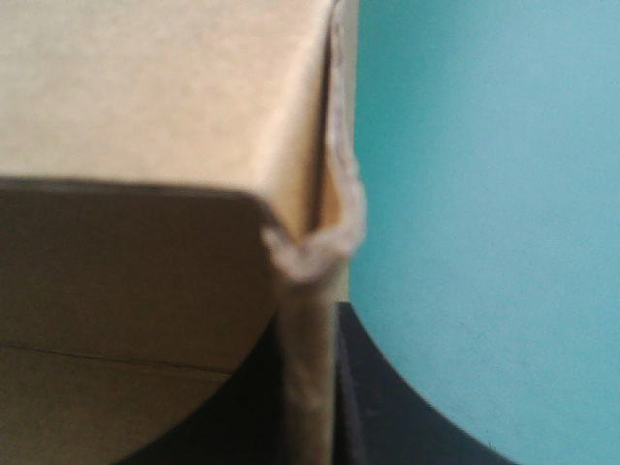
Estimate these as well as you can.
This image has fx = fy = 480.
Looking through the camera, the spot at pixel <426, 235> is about 26.3 centimeters away.
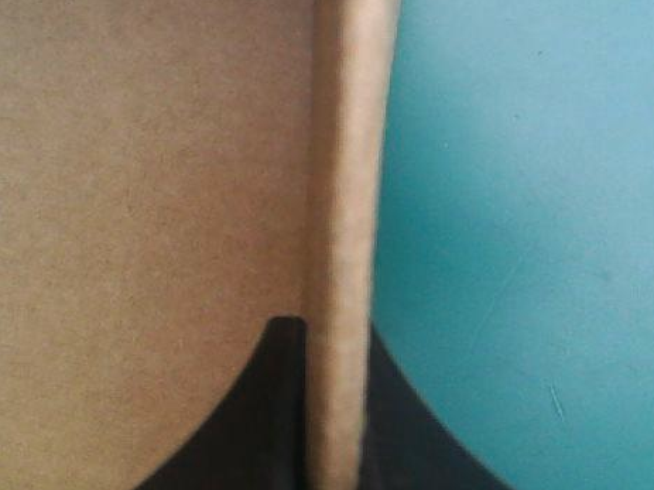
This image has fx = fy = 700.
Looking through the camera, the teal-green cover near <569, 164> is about 18.4 centimeters away.
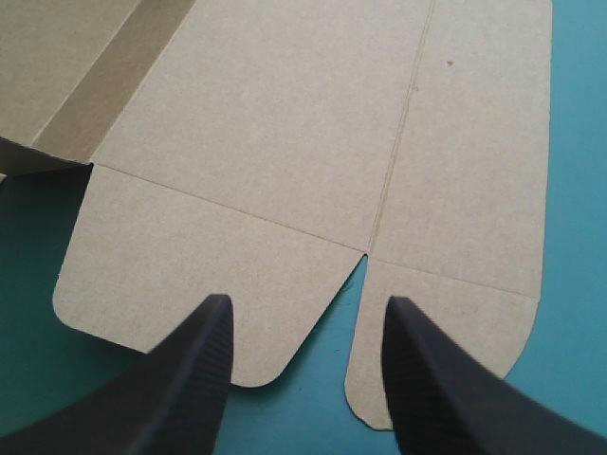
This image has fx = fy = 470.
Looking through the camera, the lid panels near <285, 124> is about 34.4 centimeters away.
